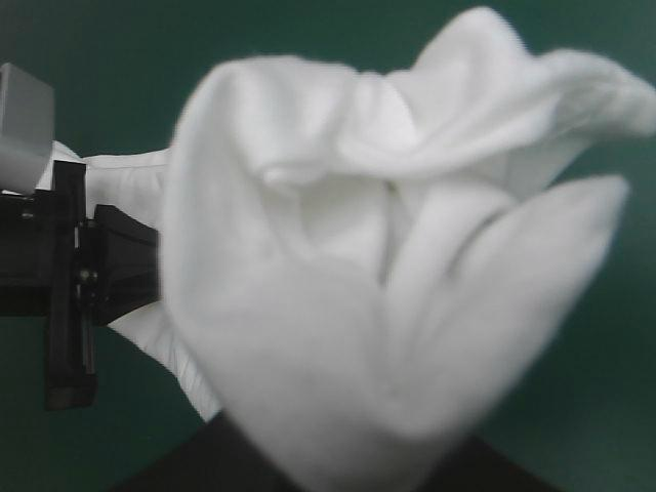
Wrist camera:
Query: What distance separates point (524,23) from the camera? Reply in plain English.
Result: 0.234 metres or so.
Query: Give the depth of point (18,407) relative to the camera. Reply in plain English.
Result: It's roughly 0.453 metres from the lens.
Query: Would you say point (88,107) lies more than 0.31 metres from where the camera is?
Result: Yes
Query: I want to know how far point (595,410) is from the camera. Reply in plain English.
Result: I'd say 0.201 metres.
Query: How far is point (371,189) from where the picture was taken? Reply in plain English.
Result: Roughly 0.133 metres.
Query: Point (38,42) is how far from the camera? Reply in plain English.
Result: About 0.517 metres from the camera.
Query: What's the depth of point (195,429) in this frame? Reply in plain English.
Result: Depth: 0.323 metres.
